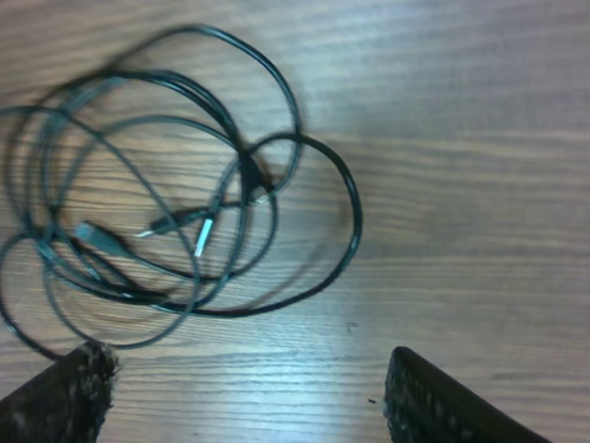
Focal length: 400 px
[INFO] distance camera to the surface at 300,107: 0.263 m.
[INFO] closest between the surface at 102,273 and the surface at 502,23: The surface at 502,23.
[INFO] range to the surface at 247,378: 0.323 m.
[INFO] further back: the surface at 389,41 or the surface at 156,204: The surface at 156,204.
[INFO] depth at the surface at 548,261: 0.275 m.
